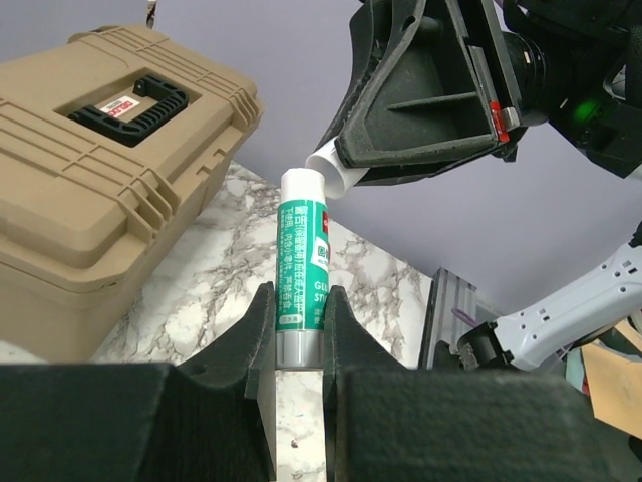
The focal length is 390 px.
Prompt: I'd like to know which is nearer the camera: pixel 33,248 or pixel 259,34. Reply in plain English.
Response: Closer: pixel 33,248

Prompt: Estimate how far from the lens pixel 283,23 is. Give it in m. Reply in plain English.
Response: Roughly 0.684 meters.

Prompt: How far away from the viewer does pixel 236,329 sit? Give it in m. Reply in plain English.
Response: Around 0.098 meters.

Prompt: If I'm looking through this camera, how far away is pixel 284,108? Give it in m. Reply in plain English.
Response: Pixel 284,108 sits about 0.769 meters away.

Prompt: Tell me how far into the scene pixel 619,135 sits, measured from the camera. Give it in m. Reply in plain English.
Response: Looks like 0.247 meters.

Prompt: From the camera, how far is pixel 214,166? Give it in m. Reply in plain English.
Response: Around 0.467 meters.

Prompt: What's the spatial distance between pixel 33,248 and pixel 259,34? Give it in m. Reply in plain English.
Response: Estimated: 0.575 meters.

